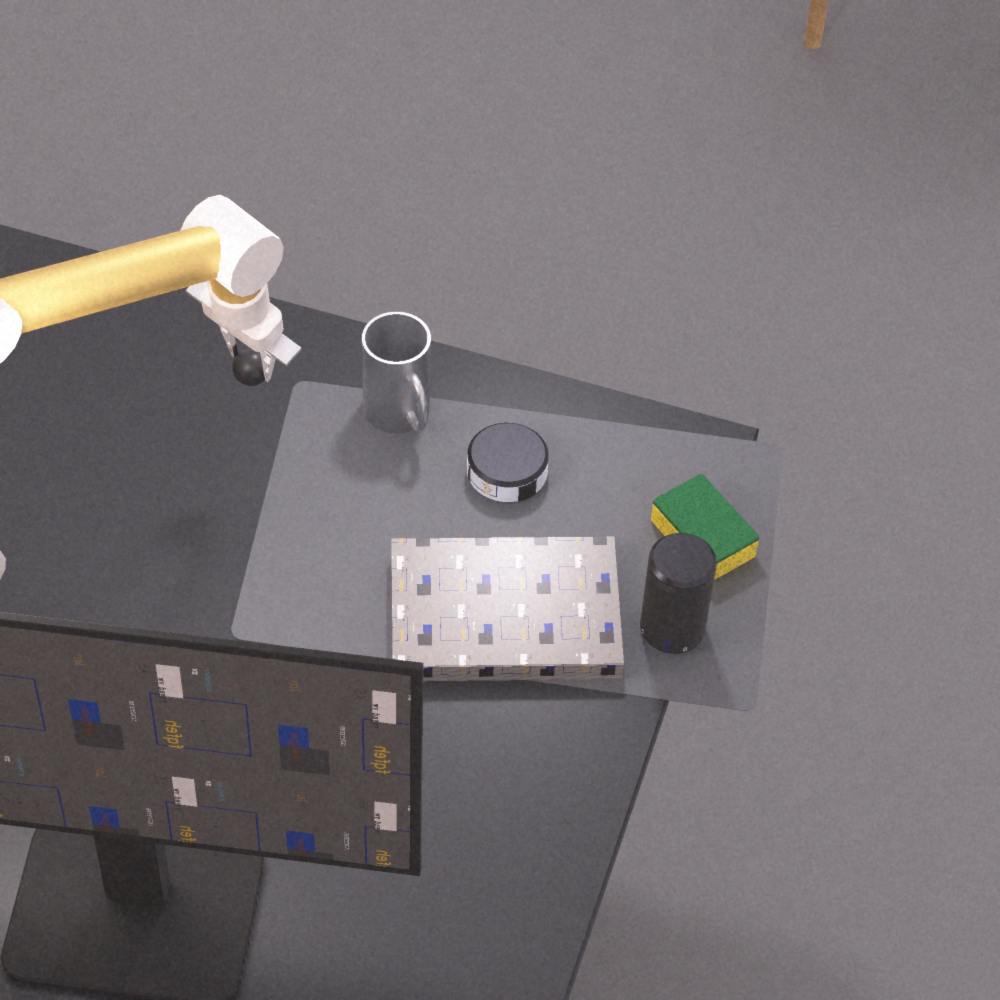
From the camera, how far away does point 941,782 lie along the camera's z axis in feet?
10.588

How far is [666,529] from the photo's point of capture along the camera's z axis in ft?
8.521

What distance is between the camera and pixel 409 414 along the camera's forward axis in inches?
104.56

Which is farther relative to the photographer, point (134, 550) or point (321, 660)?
point (134, 550)

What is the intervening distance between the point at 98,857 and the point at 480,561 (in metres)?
0.514

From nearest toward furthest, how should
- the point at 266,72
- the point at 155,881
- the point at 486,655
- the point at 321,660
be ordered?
the point at 321,660 < the point at 155,881 < the point at 486,655 < the point at 266,72

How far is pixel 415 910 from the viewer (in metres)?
2.343

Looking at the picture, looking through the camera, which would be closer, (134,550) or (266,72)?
(134,550)

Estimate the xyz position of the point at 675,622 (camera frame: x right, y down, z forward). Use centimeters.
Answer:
(17.2, 12.0, 247.4)

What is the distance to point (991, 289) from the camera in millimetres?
3739

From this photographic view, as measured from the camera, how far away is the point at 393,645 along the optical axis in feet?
8.159

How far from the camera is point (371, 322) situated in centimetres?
262.2

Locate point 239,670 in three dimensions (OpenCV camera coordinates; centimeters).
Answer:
(-20.3, 13.3, 197.1)

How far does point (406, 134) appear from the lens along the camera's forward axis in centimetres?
389.6

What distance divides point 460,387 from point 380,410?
110mm

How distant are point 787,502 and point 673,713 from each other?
38.7 centimetres

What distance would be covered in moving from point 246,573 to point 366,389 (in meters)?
0.240

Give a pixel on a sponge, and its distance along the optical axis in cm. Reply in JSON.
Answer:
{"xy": [706, 521], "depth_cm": 257.9}

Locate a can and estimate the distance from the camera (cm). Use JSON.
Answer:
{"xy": [507, 462], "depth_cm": 261.7}
